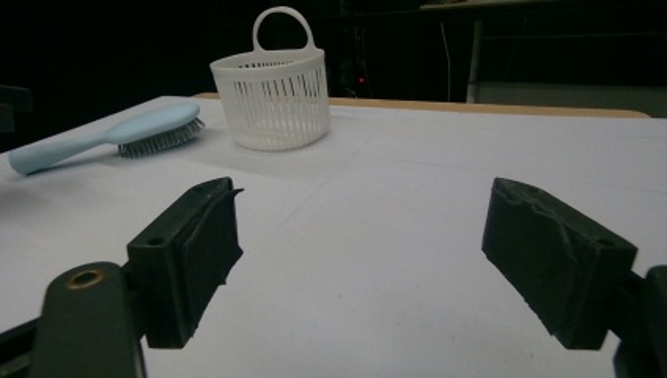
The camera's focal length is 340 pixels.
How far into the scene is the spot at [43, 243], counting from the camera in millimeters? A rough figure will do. 280
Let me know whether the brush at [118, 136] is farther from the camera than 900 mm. no
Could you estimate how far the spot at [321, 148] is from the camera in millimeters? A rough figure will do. 385
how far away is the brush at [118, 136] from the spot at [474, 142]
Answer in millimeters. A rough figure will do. 406
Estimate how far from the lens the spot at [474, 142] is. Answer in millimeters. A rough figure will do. 356
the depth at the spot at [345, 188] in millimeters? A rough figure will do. 305
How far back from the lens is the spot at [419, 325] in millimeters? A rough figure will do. 177
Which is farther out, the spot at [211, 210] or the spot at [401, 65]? spot at [401, 65]
